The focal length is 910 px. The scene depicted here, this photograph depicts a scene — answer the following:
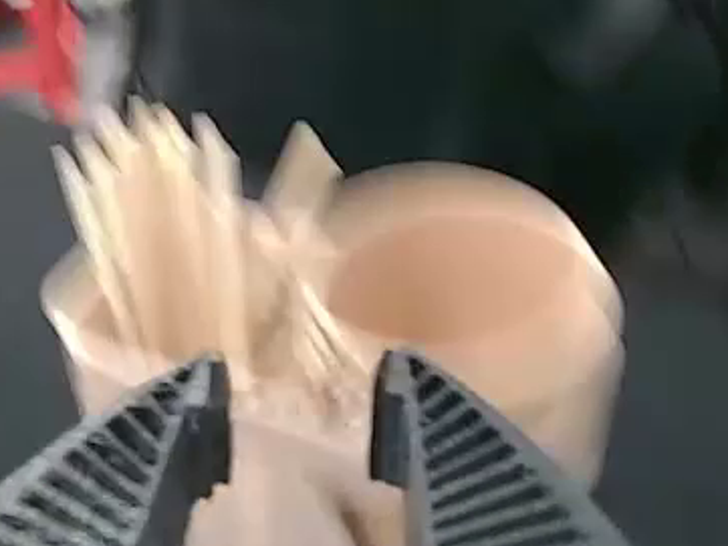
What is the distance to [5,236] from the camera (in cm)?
48.7

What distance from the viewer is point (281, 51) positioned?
871mm

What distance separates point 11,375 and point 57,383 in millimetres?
22

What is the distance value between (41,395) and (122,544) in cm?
34.4

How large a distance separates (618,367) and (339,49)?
0.495 metres

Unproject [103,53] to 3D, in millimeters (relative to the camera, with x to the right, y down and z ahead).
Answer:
(-518, -438, 1764)

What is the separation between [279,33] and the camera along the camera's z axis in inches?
33.70

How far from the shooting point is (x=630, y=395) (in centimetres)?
43.4

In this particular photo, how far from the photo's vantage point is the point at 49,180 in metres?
0.525

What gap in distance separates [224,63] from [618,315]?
0.556 meters

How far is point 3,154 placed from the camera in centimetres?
54.1

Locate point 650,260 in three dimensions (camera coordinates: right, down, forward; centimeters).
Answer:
(45.9, -2.2, 152.5)

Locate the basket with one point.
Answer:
[259, 542]

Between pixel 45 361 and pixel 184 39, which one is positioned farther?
pixel 184 39

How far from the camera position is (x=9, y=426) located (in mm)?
398

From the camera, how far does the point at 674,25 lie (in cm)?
115.4
